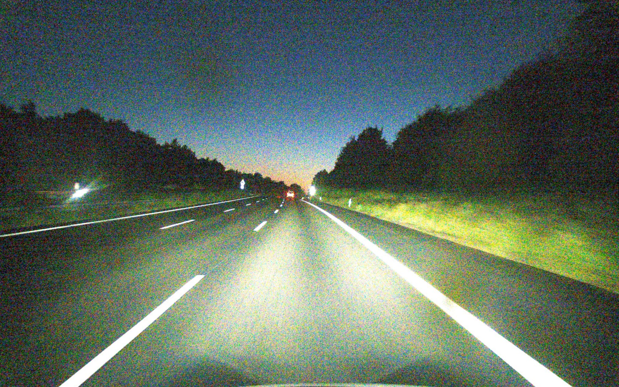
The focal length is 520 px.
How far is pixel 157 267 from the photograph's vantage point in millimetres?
10469

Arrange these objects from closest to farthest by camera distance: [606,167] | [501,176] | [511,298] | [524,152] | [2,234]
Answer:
[511,298]
[606,167]
[2,234]
[524,152]
[501,176]

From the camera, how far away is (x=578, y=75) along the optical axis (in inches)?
772

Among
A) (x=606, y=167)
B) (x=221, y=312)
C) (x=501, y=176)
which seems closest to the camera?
(x=221, y=312)

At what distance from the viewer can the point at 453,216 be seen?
21.2 meters

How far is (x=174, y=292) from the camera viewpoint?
7767mm

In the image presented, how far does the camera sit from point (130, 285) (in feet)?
27.8

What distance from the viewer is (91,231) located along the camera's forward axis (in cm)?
1927

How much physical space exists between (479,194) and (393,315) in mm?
18806

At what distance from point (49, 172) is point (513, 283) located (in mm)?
79021

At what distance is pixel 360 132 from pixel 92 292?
7301cm

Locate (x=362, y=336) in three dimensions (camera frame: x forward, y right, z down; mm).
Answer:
(5594, 512, 1495)

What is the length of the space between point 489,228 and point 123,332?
1309 centimetres

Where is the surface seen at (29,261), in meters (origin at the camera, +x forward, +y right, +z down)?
(11.27, -6.16, 1.46)

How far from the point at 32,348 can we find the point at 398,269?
23.1 feet

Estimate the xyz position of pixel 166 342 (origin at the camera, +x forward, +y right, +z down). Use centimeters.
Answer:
(540, -153, 150)

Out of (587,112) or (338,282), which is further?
(587,112)

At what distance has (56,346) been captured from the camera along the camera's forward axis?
16.8 feet

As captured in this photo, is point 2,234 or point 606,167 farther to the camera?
point 2,234

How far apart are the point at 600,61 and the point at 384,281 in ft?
49.8

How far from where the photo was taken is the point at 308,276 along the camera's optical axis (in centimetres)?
948

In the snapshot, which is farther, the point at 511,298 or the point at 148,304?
the point at 511,298

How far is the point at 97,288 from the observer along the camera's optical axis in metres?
8.16
